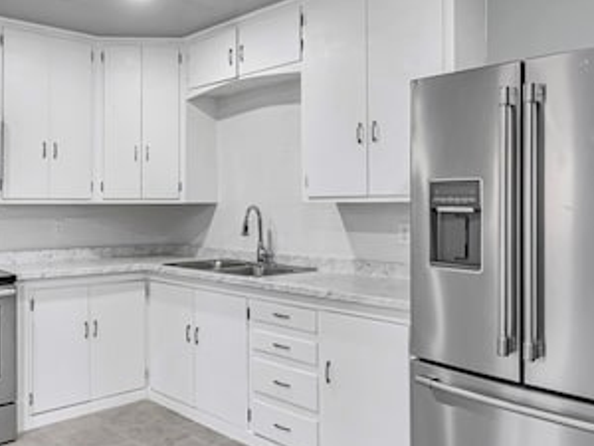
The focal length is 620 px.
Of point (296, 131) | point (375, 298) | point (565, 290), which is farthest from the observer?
point (296, 131)

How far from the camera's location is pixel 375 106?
10.3 feet

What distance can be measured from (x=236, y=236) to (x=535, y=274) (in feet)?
8.49

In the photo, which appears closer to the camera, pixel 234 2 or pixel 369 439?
pixel 369 439

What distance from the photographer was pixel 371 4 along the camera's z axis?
3.14 m

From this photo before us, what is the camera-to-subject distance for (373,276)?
11.9 ft

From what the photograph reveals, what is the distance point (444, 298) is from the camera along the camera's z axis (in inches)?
94.3

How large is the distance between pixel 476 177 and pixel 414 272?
0.43 m

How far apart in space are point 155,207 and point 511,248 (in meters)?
3.16

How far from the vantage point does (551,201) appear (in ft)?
7.02

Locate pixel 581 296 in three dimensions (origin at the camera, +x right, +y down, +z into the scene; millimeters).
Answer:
(844, 219, 2099)

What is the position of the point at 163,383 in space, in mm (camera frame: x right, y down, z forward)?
(-896, 1059, 4034)

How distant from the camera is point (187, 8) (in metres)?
3.61

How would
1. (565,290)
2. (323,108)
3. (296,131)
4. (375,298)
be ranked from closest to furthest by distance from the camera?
(565,290) → (375,298) → (323,108) → (296,131)

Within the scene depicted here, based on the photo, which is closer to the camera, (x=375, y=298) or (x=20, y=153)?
(x=375, y=298)

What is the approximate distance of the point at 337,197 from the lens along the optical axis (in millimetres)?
3323

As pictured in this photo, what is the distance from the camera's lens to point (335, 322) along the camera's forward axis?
3035 mm

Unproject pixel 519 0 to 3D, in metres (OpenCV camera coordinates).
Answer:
(0.99, -1.02, 3.03)

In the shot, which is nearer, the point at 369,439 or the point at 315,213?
the point at 369,439

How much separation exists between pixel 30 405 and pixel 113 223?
4.90 feet

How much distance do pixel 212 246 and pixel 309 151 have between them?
4.94ft

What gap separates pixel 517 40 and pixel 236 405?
2.36 meters

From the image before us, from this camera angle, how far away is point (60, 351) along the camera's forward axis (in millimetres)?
3653
